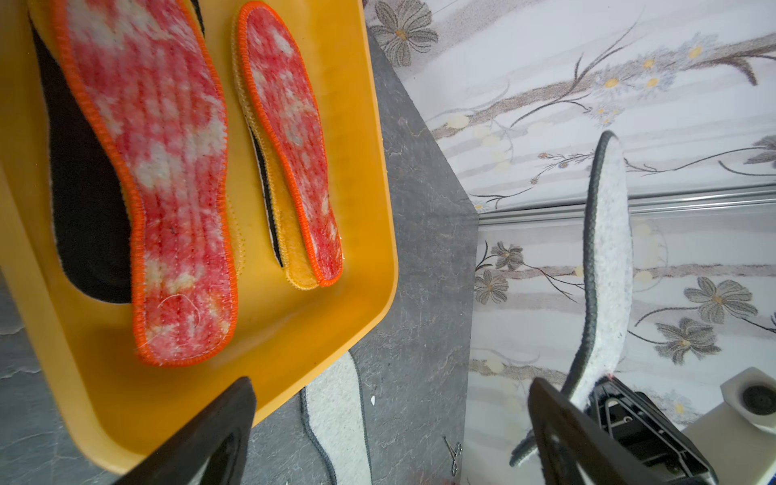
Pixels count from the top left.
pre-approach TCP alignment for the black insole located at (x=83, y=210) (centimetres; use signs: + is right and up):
-17.2, 3.4
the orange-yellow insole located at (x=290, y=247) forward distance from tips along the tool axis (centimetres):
15.2
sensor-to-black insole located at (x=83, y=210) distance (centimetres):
14.9
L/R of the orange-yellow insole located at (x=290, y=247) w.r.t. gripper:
left
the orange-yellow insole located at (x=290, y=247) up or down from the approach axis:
down
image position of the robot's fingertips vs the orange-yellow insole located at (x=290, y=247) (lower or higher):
lower
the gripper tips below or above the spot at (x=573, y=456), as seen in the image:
above
